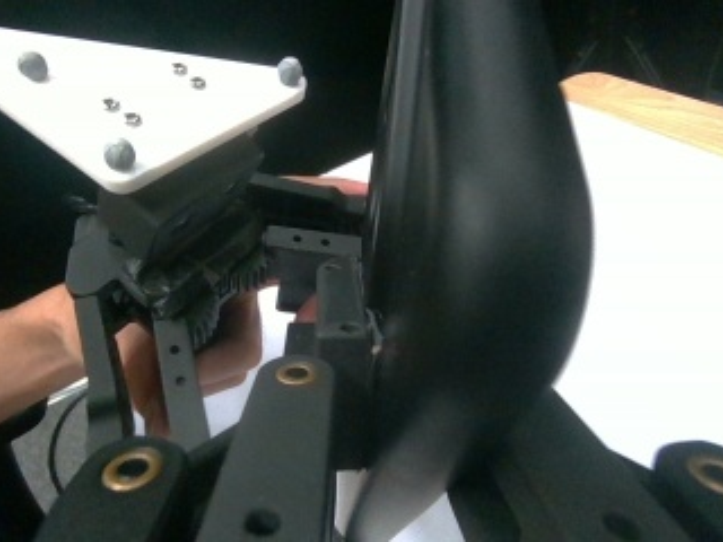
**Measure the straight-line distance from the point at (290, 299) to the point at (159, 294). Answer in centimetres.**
~5.0 cm

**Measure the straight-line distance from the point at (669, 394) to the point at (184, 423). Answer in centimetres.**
~25.8 cm

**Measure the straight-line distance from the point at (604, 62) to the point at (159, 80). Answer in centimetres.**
~152.4 cm

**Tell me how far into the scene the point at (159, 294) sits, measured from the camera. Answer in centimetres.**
~14.7 cm

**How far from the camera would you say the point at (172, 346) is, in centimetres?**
~14.0 cm

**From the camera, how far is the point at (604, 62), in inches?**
~54.3 in

